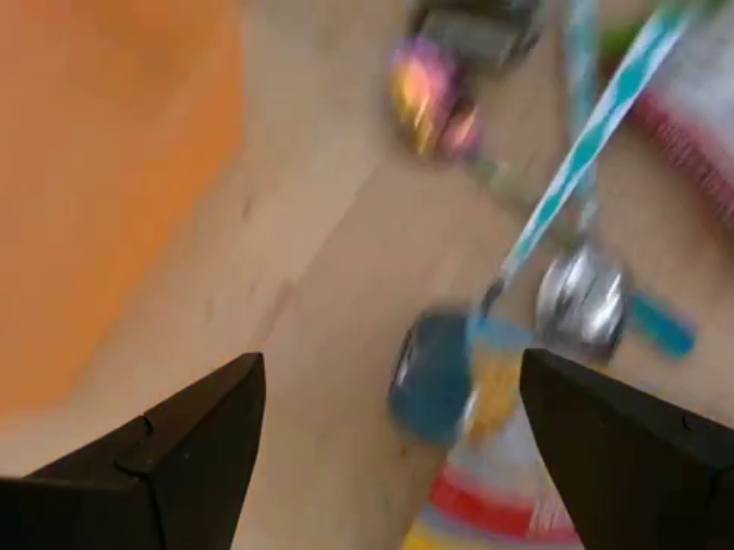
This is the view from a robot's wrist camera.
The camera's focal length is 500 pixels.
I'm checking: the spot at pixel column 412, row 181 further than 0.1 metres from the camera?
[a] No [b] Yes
[b] Yes
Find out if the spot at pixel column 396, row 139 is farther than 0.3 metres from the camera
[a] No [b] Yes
[a] No
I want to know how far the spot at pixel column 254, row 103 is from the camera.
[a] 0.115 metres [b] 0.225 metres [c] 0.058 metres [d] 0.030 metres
[b] 0.225 metres
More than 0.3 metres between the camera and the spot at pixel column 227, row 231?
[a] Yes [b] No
[b] No
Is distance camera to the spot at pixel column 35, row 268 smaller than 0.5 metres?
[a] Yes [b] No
[a] Yes
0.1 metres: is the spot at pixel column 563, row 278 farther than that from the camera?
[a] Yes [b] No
[a] Yes
